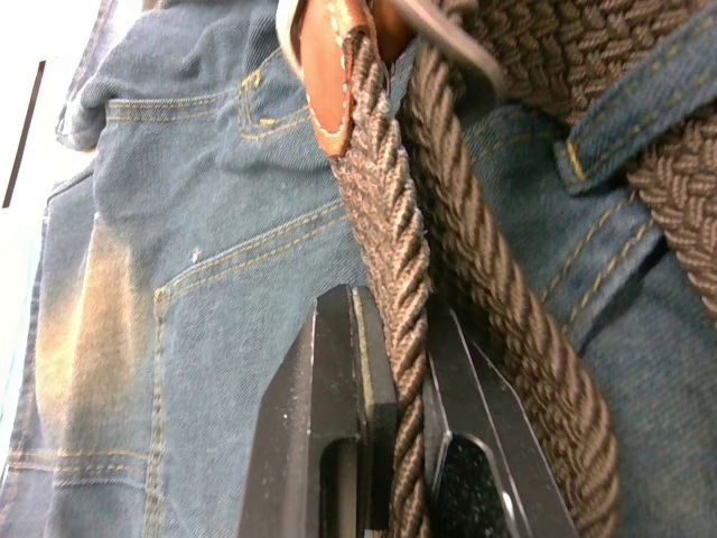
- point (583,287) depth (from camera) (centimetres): 10
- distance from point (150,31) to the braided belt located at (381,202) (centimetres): 24
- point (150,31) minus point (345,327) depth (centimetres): 17
